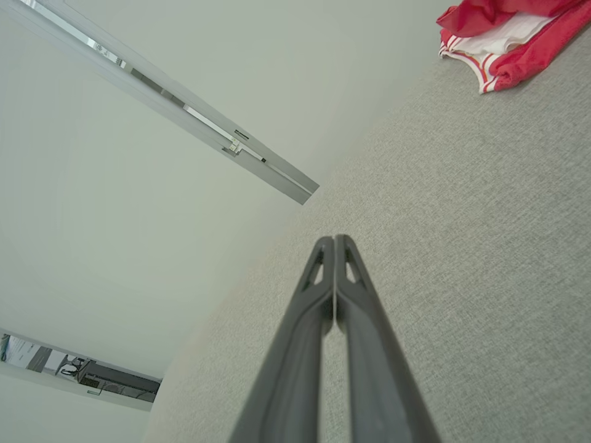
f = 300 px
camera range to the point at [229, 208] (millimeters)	853
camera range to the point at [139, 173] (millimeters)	793
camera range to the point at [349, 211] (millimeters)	336
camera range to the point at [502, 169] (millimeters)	198
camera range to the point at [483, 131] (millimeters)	230
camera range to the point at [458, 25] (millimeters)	281
